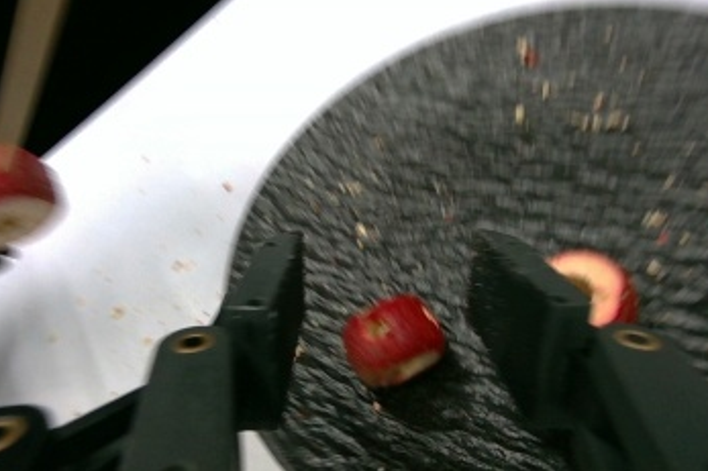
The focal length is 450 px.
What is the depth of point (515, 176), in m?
0.164
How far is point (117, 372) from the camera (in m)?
0.218
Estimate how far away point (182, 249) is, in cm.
25.1
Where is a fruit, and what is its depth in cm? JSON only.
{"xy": [392, 335], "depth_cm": 13.1}
